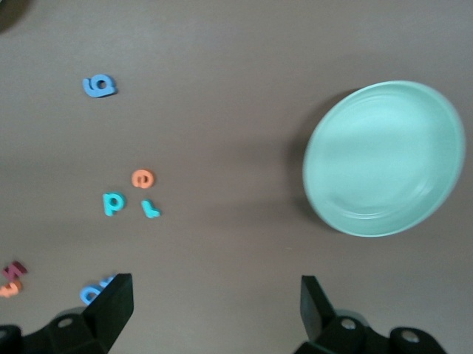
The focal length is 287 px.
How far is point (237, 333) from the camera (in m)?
0.452
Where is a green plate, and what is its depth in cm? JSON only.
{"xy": [385, 159], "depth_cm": 36.9}
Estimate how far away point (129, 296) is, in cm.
14.5
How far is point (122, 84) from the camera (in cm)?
33.8
